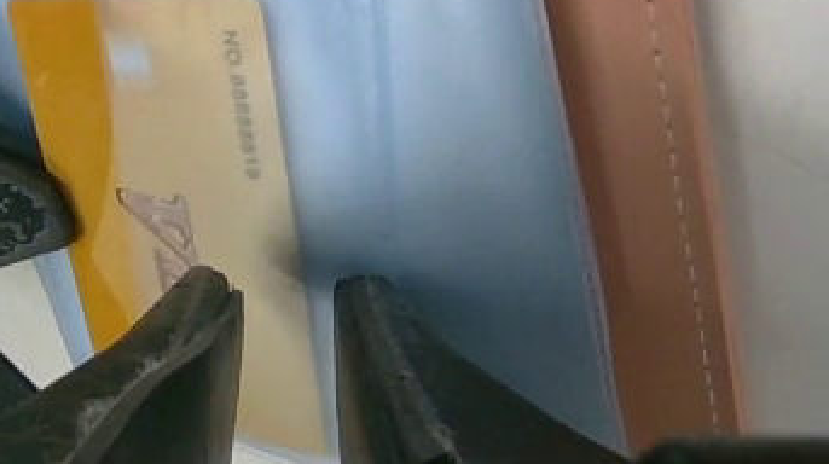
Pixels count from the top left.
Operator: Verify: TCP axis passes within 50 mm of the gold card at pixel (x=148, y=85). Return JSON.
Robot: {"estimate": true}
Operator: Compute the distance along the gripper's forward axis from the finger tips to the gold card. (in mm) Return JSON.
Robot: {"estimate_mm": 36}
